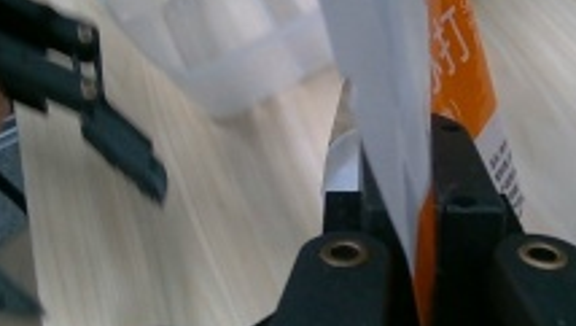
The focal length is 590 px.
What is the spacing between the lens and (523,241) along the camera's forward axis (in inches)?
2.82

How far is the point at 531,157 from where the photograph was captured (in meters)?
0.266

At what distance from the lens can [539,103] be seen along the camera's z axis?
27.8 centimetres

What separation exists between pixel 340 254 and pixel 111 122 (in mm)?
159

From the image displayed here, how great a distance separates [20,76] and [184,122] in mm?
126

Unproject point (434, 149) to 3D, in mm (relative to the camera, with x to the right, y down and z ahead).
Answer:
(23, -2, 89)

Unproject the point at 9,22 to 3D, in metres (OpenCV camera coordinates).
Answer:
(-0.102, -0.052, 0.224)

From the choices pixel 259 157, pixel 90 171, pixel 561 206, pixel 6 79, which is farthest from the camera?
pixel 90 171

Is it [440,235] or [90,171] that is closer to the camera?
[440,235]

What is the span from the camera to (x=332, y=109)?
1.025ft

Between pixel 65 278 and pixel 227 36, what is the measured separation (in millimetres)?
162

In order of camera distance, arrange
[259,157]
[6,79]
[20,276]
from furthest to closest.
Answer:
[20,276], [259,157], [6,79]

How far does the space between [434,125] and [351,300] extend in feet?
0.150

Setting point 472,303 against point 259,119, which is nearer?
point 472,303

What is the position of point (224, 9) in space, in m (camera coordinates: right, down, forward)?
(-0.040, -0.099, 0.375)

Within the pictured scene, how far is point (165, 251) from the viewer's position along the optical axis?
29.6 cm

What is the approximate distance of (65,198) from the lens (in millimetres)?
331

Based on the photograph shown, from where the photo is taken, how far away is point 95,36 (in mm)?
228

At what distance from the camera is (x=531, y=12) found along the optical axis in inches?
12.15

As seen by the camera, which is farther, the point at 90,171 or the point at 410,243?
the point at 90,171

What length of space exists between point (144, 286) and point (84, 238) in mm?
48

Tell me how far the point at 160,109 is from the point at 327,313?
0.298 m

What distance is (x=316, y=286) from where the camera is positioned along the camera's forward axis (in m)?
0.066
